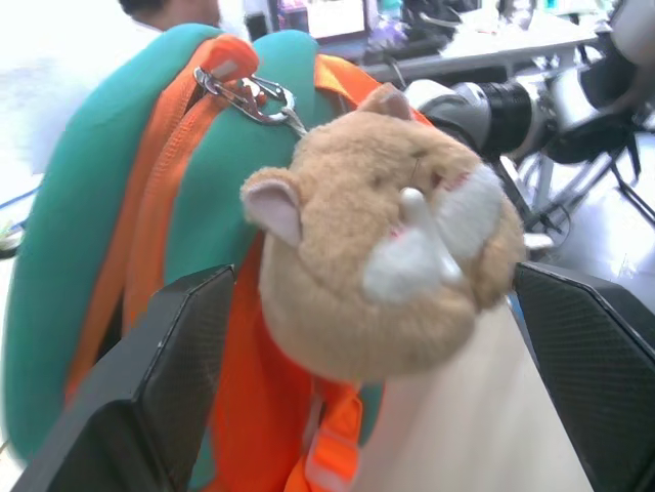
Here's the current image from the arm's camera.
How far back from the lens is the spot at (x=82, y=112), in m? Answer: approx. 0.132 m
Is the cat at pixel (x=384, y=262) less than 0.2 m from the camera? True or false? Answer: true
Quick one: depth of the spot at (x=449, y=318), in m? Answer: approx. 0.103 m
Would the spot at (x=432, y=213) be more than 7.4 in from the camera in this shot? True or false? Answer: false
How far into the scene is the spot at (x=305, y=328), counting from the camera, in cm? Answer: approx. 11.0 cm
